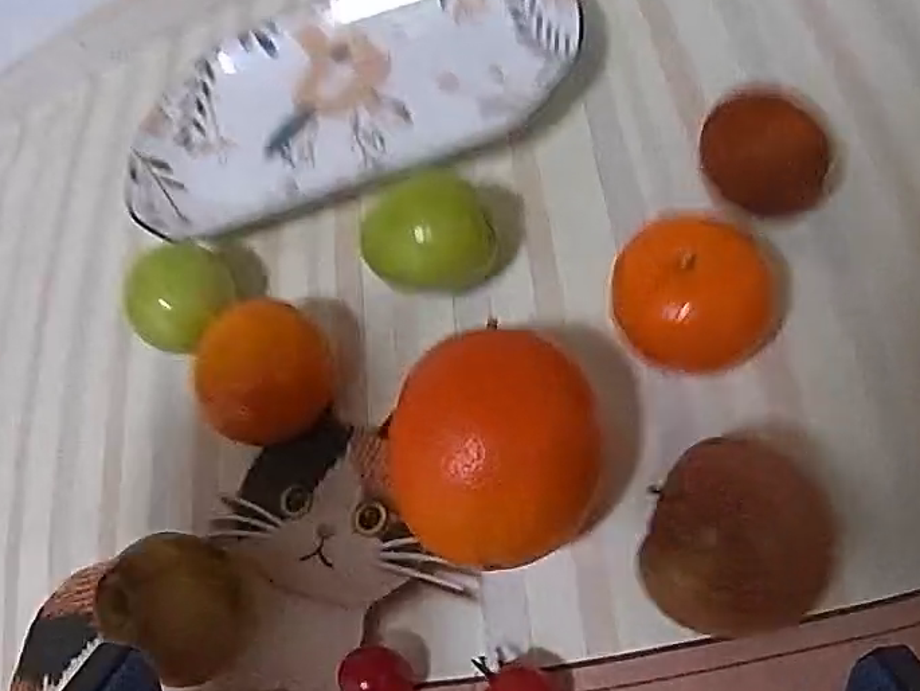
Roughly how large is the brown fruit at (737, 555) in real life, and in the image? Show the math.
True size ≈ 6.3 cm
Edges: (709, 633), (776, 448)
Size in the image = sqrt((776 - 709)^2 + (633 - 448)^2) = 197 px
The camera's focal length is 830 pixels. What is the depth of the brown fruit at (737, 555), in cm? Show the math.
Distance from the camera = focal length * true size / size in the image = 830 * 6.3 / 197 = 26.5 cm
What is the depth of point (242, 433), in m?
0.345
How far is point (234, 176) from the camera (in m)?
0.444
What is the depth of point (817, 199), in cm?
33.7
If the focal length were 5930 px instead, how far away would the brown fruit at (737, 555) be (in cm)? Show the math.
Distance from the camera = focal length * true size / size in the image = 5930 * 6.3 / 197 = 189.6 cm
